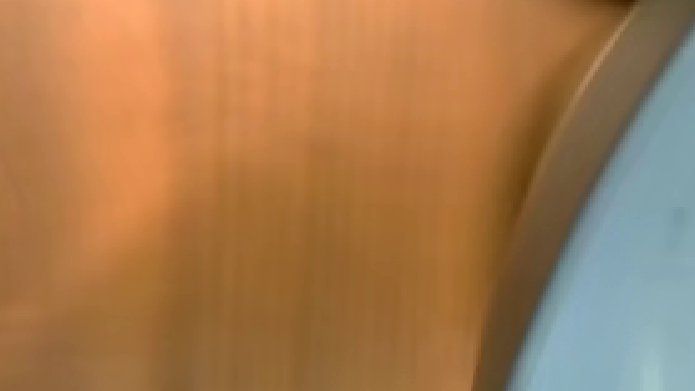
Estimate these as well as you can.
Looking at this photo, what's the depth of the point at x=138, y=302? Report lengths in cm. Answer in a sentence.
It's 29.2 centimetres away.
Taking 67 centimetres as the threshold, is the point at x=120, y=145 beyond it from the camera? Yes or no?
No.
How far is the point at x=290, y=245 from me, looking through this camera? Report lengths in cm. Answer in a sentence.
That's 30.7 centimetres.
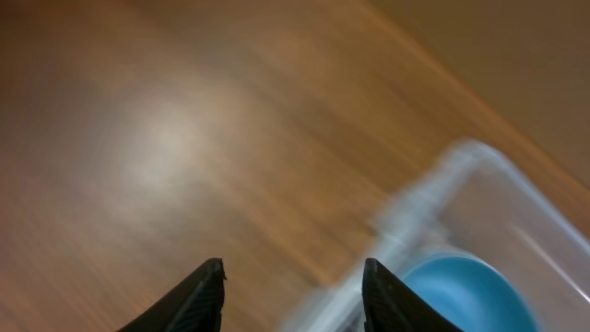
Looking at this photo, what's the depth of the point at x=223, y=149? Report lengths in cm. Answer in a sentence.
It's 35.9 centimetres away.
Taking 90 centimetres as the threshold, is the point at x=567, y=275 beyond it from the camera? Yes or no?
No.
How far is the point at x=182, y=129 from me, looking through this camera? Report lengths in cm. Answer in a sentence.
That's 35.5 centimetres.
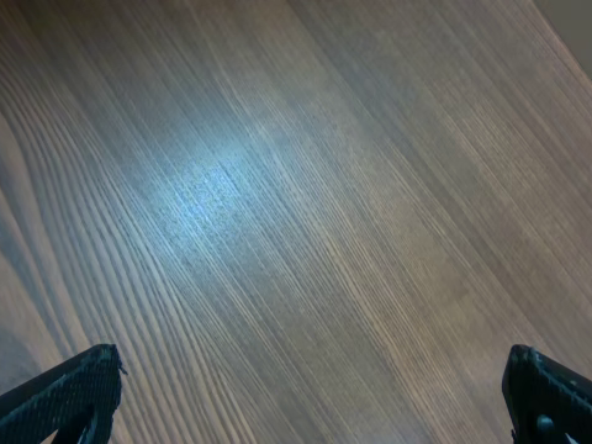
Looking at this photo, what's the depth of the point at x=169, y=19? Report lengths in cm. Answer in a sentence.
It's 38.5 centimetres away.
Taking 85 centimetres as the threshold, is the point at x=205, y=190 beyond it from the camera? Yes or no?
No.
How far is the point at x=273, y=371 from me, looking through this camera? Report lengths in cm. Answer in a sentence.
That's 32.0 centimetres.
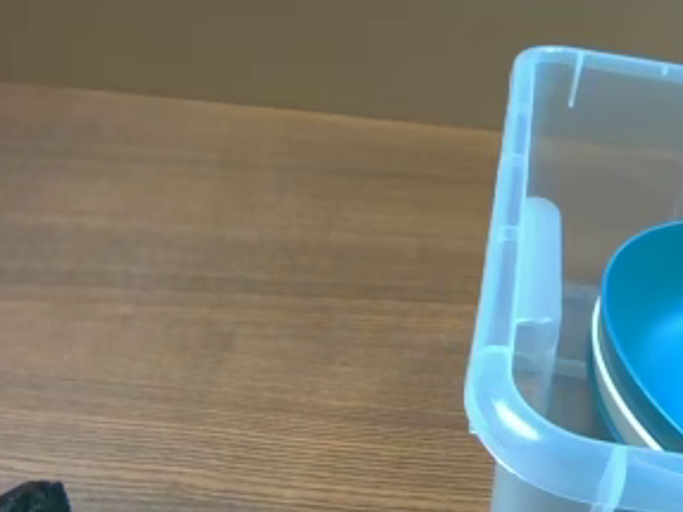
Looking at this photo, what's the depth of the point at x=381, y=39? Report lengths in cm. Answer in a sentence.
It's 57.7 centimetres away.
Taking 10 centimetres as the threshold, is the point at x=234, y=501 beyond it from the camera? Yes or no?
Yes.
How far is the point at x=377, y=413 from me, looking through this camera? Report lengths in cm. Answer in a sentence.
That's 34.5 centimetres.
